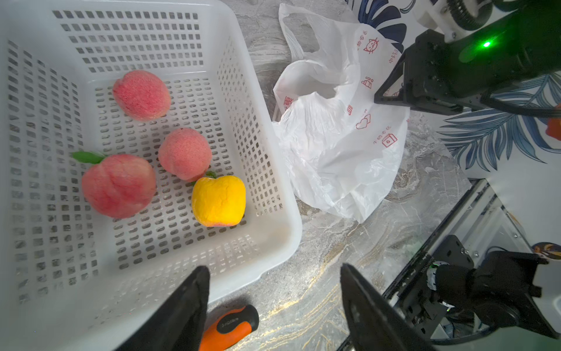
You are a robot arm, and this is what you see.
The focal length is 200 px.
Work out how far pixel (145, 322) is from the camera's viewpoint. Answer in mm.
64 millimetres.

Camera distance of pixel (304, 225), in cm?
33.6 centimetres.

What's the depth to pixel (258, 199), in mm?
296 millimetres.

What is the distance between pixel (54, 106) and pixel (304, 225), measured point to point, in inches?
14.4 inches.

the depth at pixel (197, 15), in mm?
280 millimetres.

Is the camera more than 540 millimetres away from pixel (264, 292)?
No.

